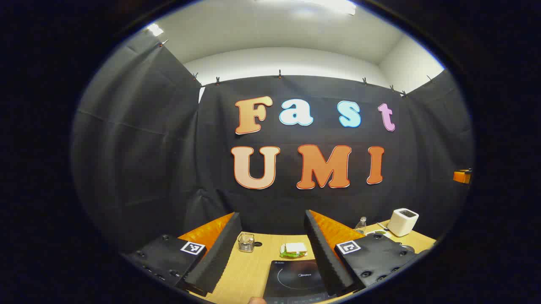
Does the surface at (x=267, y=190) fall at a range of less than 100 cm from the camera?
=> yes
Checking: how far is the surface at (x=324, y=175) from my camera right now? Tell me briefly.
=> Looks like 78 cm.
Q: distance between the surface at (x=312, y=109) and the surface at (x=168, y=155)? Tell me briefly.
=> I'd say 95 cm.
